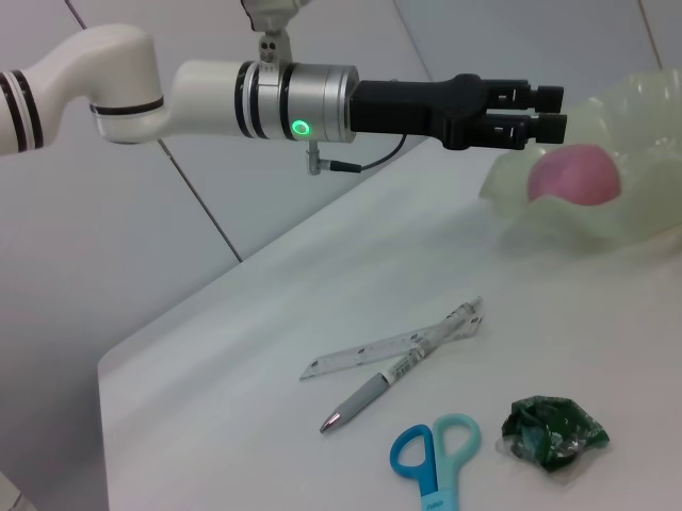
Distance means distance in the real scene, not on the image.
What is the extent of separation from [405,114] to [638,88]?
22.1cm

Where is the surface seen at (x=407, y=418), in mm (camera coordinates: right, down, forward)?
(36, 99, 396)

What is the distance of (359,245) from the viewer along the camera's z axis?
0.70 meters

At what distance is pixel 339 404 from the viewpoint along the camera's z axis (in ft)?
1.47

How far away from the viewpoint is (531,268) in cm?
47.7

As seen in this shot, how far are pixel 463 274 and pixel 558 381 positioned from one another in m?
0.17

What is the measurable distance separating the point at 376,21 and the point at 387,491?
691mm

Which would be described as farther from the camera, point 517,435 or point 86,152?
point 86,152

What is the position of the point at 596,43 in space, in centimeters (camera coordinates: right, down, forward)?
(24.0, -20.8, 63.0)

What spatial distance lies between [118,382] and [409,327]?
0.36 meters

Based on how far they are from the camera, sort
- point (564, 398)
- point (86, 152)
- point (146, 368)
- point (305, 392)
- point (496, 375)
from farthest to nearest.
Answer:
point (86, 152) > point (146, 368) > point (305, 392) > point (496, 375) > point (564, 398)

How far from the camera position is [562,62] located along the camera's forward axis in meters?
0.68

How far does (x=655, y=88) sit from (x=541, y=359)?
0.28 metres

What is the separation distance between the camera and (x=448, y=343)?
1.464ft

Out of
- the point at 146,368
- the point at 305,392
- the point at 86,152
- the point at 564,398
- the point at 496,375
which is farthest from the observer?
the point at 86,152

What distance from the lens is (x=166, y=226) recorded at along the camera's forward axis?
2.697 ft

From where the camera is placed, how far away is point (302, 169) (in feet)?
2.88

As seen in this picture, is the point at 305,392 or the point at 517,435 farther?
the point at 305,392

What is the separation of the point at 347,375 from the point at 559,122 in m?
0.24

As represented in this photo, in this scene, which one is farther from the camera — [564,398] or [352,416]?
[352,416]

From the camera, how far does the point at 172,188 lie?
817 mm

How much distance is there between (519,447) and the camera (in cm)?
31.5

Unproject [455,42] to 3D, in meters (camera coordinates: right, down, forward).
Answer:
(0.136, -0.272, 0.819)
